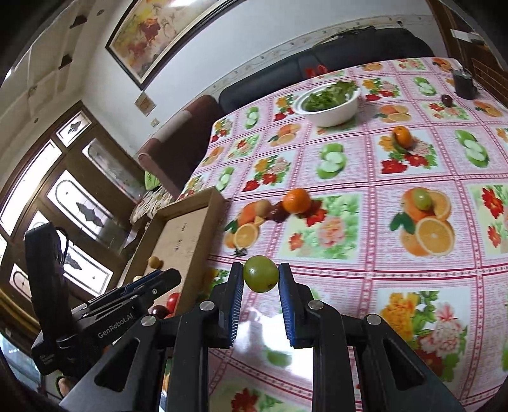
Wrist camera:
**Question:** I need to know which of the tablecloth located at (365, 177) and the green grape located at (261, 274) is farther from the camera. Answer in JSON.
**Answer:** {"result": "tablecloth"}

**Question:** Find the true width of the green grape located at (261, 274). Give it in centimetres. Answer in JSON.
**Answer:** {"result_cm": 2.4}

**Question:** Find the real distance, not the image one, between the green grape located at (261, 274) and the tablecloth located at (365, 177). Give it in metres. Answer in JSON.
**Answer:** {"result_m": 0.202}

